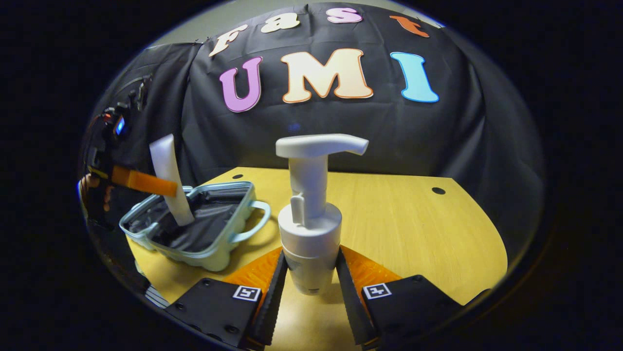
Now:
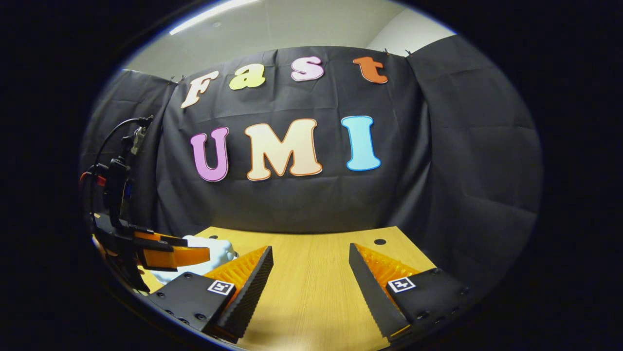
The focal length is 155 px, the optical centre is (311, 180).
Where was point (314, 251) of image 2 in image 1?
[360, 191]
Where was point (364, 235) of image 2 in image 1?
[419, 181]
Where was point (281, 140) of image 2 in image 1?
[323, 64]
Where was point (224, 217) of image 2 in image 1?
[253, 153]
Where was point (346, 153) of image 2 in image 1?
[399, 82]
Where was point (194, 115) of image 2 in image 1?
[224, 57]
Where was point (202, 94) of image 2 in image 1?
[231, 42]
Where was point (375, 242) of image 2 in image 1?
[432, 189]
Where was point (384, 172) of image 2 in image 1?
[443, 109]
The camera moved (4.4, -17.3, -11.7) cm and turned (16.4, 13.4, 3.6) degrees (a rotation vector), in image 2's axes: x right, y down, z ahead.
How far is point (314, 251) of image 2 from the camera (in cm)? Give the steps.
Same point in image 1: (360, 191)
Lens distortion: too large to triangulate
Estimated depth: about 61.2 cm
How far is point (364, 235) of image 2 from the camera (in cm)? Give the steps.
Same point in image 1: (419, 181)
Lens distortion: too large to triangulate
Estimated depth: about 70.6 cm
